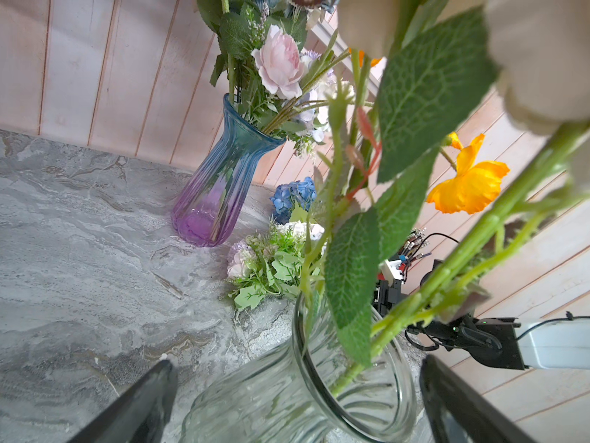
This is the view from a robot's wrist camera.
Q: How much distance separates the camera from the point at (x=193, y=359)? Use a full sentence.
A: The point at (x=193, y=359) sits 29.7 centimetres from the camera.
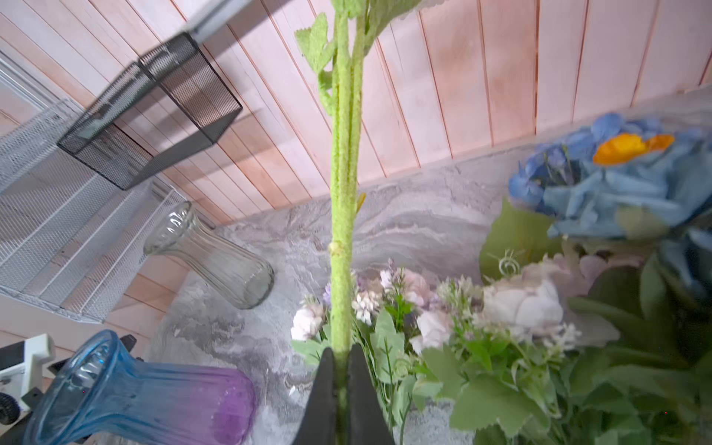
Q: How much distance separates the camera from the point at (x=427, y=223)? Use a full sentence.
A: The point at (x=427, y=223) sits 42.8 centimetres from the camera.
